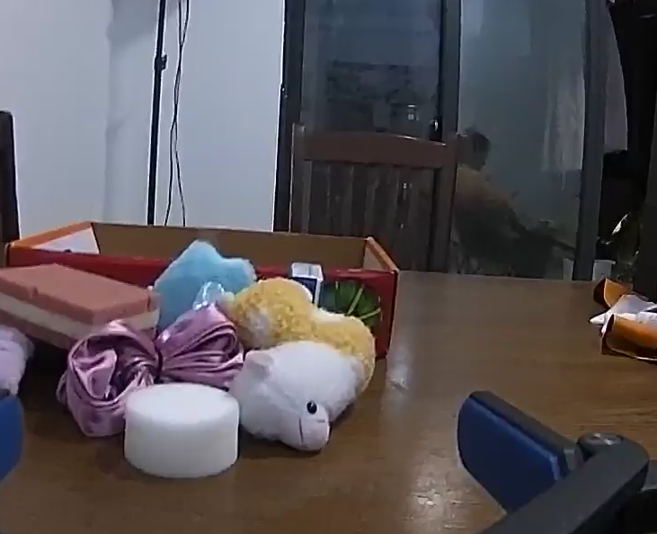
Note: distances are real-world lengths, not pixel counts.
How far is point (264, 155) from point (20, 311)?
1.917 meters

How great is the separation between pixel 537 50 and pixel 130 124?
152.5 centimetres

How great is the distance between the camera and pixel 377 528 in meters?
0.285

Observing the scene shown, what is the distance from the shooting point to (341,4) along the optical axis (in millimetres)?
2314

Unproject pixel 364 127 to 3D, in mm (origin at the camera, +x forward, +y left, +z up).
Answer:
(2394, -136, 505)

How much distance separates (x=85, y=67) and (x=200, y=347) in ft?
6.037

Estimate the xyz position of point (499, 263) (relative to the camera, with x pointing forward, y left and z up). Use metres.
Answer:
(2.507, -0.656, 0.009)

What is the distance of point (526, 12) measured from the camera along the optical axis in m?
2.316

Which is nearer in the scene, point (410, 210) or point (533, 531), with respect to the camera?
point (533, 531)

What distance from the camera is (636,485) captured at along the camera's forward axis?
0.280 feet

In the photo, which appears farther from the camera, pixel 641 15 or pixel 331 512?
pixel 641 15

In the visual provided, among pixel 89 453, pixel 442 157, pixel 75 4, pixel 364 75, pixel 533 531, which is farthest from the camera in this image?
pixel 364 75

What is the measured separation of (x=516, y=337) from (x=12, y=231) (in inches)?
46.25

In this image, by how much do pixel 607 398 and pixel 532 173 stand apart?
81.99 inches

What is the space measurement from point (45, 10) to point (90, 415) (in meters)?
1.590

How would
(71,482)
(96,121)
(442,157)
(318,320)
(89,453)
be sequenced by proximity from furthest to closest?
(96,121) → (442,157) → (318,320) → (89,453) → (71,482)

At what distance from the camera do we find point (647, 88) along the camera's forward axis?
245.6 cm

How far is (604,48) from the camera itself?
2.299 metres

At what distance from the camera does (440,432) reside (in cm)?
39.9

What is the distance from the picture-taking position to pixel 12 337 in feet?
1.271

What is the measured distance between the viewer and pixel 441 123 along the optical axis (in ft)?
7.706

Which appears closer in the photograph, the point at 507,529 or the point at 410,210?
the point at 507,529

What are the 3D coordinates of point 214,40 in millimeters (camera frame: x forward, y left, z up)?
(2194, 384, 781)
